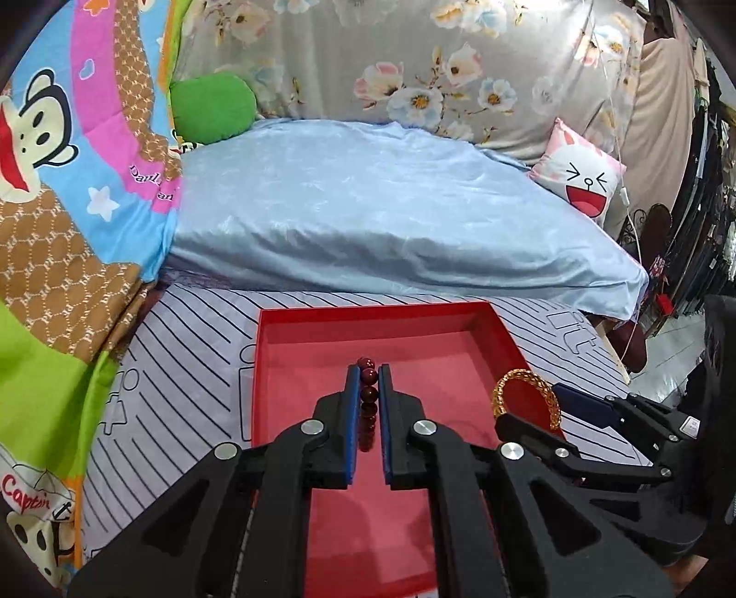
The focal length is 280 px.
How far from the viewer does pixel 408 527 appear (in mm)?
161

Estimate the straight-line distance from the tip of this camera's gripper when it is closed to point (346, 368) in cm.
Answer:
13.8

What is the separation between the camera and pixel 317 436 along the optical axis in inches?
2.90

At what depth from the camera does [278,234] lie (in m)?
0.367

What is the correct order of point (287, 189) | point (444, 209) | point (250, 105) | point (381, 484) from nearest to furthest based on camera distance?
point (381, 484), point (287, 189), point (444, 209), point (250, 105)

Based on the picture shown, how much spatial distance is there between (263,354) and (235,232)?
20.8 cm

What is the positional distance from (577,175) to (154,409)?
130.3 cm

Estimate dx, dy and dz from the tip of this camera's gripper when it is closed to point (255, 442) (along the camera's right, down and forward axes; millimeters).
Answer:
(-75, 61, 30)

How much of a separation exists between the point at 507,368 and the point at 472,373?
38 mm

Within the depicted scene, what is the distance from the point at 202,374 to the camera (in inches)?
9.14

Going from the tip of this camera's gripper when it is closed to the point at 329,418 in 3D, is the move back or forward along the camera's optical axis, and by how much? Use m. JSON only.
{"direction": "back", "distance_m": 0.044}

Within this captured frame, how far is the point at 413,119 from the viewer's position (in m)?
0.951

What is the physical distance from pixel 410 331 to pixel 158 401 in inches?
10.54

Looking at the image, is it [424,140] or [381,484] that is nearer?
[381,484]

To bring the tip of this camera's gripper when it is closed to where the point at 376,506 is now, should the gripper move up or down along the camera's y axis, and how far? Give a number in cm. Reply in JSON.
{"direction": "down", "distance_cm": 12.3}

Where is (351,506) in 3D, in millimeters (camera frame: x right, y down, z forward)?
(-12, 156, 171)

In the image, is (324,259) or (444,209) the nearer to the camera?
(324,259)

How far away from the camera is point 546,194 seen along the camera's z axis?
2.694 ft

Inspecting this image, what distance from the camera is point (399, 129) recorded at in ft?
3.037

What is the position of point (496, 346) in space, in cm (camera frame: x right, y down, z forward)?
(13.6, 5.1, 27.6)

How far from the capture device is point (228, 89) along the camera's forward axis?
67.5 centimetres

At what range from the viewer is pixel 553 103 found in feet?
2.585

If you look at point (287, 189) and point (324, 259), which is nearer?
point (324, 259)

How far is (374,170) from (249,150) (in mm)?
342

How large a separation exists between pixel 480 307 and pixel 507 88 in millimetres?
1071

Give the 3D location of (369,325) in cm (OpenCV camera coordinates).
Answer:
(0.1, 2.7, 27.9)

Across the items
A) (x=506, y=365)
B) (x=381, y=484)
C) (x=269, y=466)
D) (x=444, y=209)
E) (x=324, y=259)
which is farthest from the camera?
(x=444, y=209)
